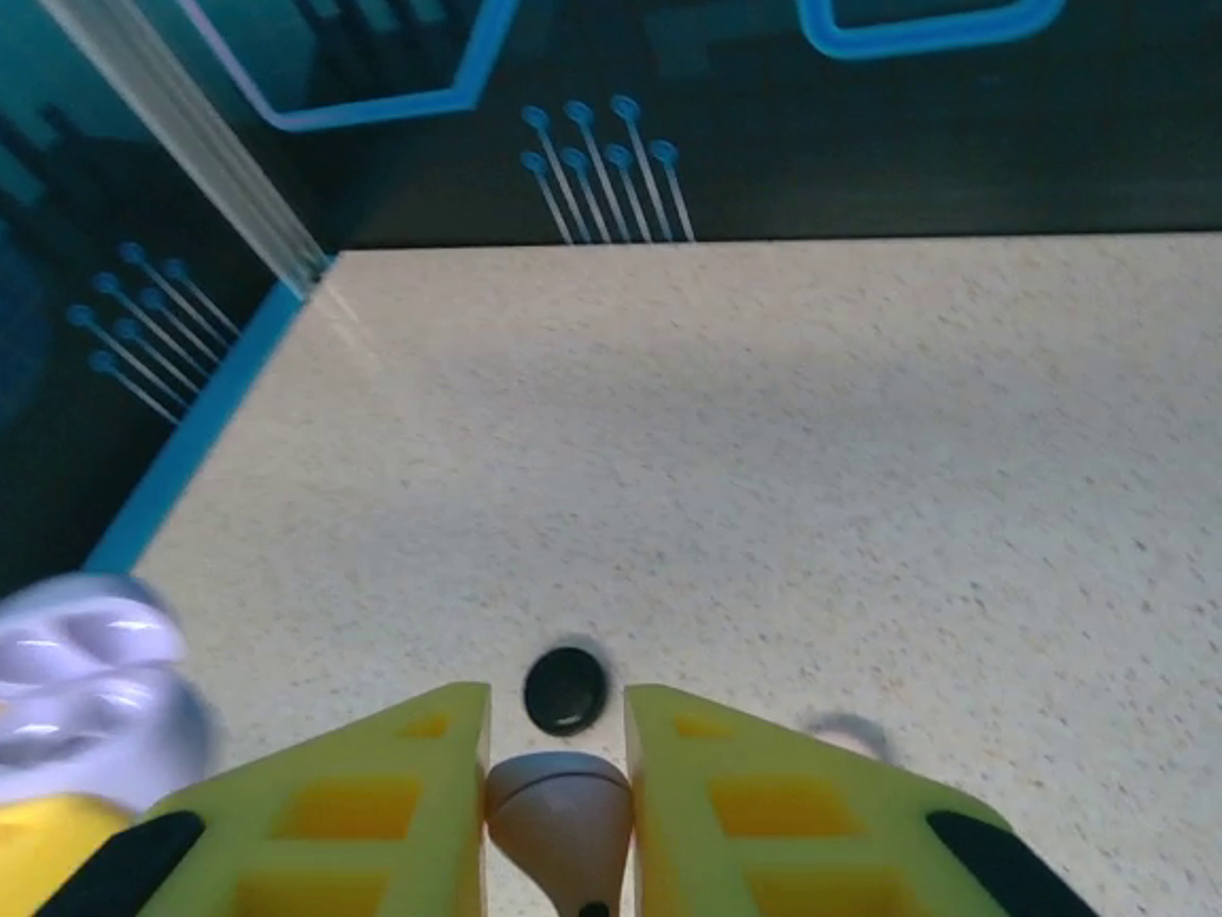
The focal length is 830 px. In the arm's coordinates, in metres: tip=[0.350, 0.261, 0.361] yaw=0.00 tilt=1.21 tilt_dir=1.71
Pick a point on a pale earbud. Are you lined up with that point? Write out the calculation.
Pale earbud: pixel (559, 811)
Where the gripper would land if it went straight down: (558, 724)
Offset right in the image ≈ 0.000 m
Offset up in the image ≈ -0.010 m
Image right, in the arm's axes = (cos(yaw), sin(yaw)) = (cos(0.00), sin(0.00)) = (1.000, 0.000)
Image up, in the arm's axes = (-sin(yaw), cos(yaw)) = (0.000, 1.000)
Move = offset right × image right + offset up × image up = 0.000 × (1.000, 0.000) + (-0.010) × (0.000, 1.000) = (0.000, -0.010) m
Goal = tip + move = (0.350, 0.261) + (0.000, -0.010) = (0.350, 0.251) m
Distance to move = √(0.000² + (-0.010)²) = 0.010 m
Lined up (within 0.02 m)? 0.010 < 0.02, so yes
